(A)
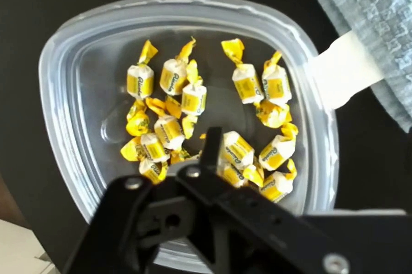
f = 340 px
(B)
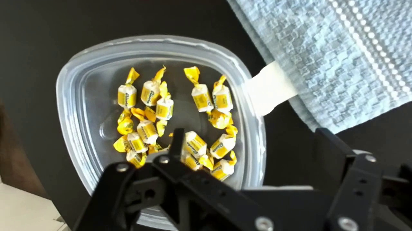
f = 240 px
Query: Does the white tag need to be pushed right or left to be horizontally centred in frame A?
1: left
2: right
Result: 1
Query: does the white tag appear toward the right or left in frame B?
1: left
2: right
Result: 2
